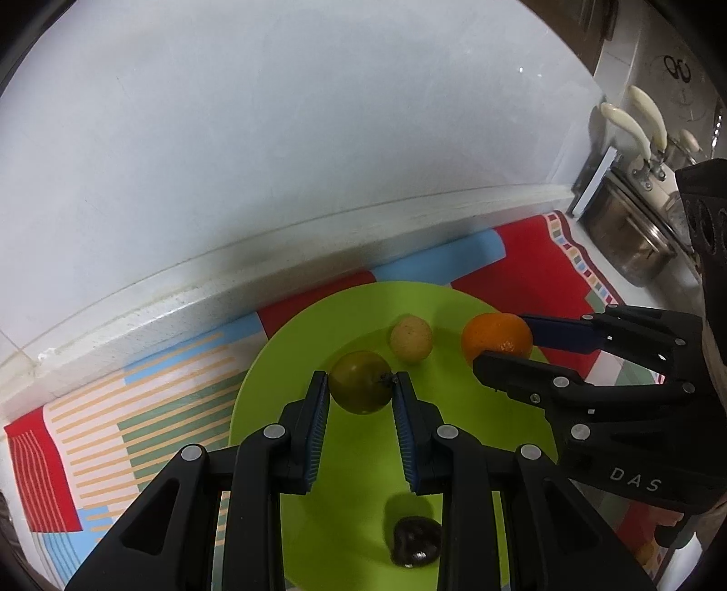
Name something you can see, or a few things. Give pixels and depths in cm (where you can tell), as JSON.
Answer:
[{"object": "green plate", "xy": [473, 405], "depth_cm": 16.5}, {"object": "pots", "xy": [636, 227]}, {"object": "yellow fruit", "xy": [410, 339], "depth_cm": 16.6}, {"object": "green fruit", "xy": [359, 382], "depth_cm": 10.8}, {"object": "dark fruit", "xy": [416, 543], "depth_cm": 9.4}]

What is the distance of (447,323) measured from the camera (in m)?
0.190

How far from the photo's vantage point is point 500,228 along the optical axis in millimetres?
268

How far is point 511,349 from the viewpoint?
0.411 ft

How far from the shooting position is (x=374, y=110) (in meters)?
0.123

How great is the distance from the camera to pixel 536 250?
0.904 ft

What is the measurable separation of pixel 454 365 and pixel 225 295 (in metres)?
0.153

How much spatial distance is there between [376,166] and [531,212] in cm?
25.2

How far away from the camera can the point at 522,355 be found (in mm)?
126

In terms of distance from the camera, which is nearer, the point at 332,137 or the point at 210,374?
the point at 332,137

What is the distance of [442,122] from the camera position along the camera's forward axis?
0.488 feet

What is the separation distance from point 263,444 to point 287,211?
12.5cm

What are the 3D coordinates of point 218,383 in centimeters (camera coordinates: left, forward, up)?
(8.6, 15.0, -4.6)

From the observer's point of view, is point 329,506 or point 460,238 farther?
point 460,238

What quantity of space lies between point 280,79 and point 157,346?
0.537ft

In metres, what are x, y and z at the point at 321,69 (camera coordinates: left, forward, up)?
(0.017, 0.091, 0.108)

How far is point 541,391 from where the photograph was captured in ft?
0.298

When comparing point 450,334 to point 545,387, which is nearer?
point 545,387
